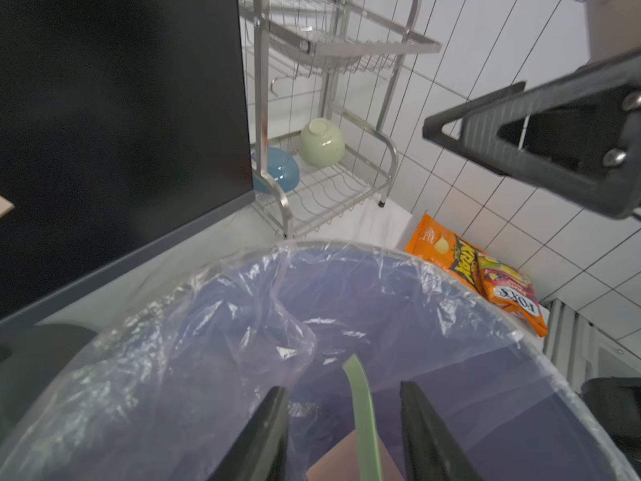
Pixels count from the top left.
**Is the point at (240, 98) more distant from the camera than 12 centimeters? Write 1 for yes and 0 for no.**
1

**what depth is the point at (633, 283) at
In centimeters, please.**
47.0

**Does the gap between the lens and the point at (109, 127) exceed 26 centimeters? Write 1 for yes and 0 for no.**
0

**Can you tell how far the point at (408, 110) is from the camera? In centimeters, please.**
60.8

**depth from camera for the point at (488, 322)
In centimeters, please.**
15.9

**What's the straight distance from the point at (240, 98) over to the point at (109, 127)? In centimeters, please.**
12.1

